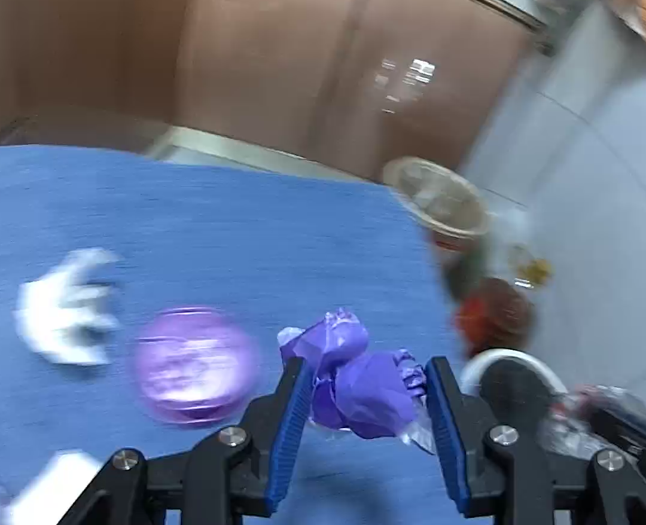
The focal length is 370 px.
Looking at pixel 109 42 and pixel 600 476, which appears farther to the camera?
pixel 109 42

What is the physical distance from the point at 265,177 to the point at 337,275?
136 millimetres

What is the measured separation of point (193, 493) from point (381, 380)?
0.228 feet

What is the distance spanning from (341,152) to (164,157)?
0.550 metres

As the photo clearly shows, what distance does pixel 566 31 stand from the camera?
0.552 metres

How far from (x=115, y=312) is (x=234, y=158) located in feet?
3.129

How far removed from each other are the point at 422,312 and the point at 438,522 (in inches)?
6.80

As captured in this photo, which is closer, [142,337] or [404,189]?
[142,337]

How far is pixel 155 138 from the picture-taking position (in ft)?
3.074

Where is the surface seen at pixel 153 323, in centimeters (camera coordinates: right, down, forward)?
(-11.8, 4.1, 23.3)

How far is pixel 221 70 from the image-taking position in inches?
35.09

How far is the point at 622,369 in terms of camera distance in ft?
1.386

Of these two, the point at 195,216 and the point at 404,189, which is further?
the point at 404,189

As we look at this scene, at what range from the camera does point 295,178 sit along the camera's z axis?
378 mm

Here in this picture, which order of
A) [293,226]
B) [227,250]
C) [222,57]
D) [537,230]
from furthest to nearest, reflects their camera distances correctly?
[222,57] > [537,230] > [293,226] > [227,250]

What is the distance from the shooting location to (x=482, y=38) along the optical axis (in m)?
0.723

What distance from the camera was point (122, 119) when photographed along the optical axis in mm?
719

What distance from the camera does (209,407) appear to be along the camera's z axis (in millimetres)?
196

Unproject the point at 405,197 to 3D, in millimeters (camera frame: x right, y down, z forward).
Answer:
(197, -158, 864)

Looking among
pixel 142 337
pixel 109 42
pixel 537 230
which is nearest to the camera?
pixel 142 337

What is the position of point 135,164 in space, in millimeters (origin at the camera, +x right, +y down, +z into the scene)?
(-192, -98, 329)

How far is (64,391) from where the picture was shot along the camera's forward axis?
18.1cm

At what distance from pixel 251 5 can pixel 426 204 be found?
693 mm
